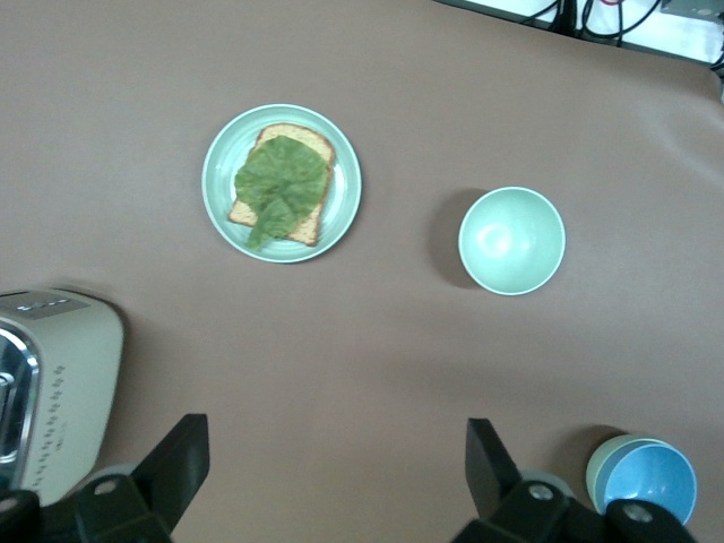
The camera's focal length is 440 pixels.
(1) Please give distance of the surface at [101, 82] from the surface at [263, 220]. [inches] Format: JSON
Solution: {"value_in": 11.0}
(2) Looking at this photo, what's the depth of the blue bowl at pixel [646, 484] (inches)? Format: JSON
Solution: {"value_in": 23.7}
(3) More than 8.6 in between the camera and the surface at [263, 220]? Format: JSON
Solution: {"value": true}
(4) Checking: how far is the blue bowl at pixel [646, 484] from the surface at [440, 149] (inches)? Format: JSON
Solution: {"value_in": 21.4}
(5) Calculate the distance from the surface at [126, 319] to the surface at [421, 391]. [inches] Format: JSON
Solution: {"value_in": 16.2}
(6) What's the distance to the surface at [421, 391] from the camera position (inches)? Format: JSON
Solution: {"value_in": 23.9}
(7) i need the depth for the surface at [126, 319]
[inches] Format: JSON
Solution: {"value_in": 22.9}
(8) What's the distance from my viewpoint to the surface at [266, 525] (inches)? Format: JSON
Solution: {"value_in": 23.9}
